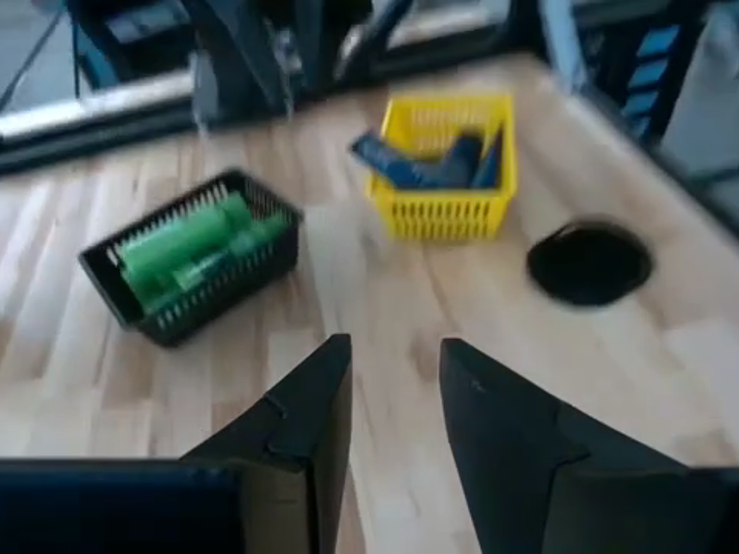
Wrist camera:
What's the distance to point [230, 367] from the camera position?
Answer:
about 363mm
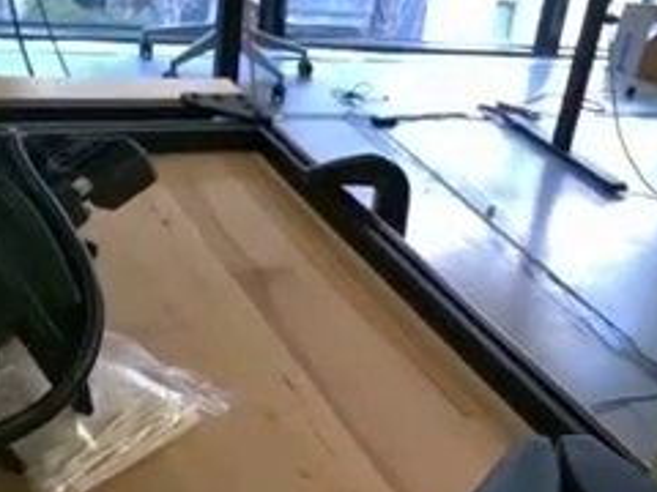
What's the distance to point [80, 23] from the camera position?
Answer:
about 3578mm
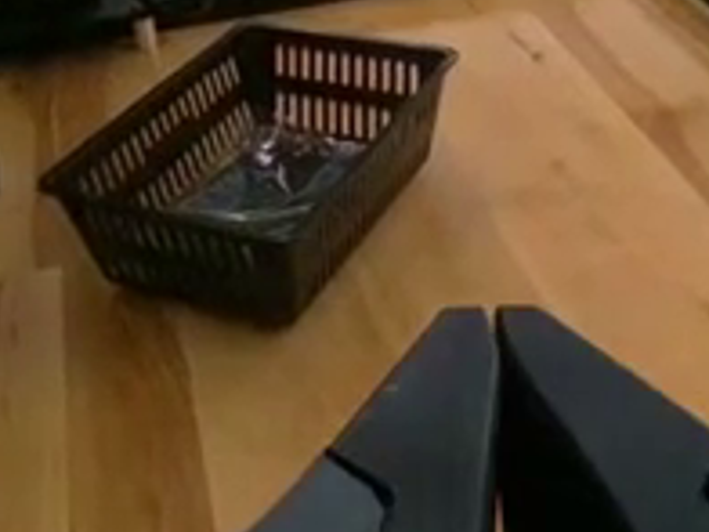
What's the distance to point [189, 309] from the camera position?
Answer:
about 459mm
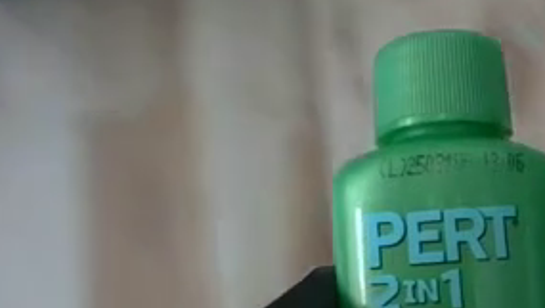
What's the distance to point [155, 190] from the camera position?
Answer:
about 221mm
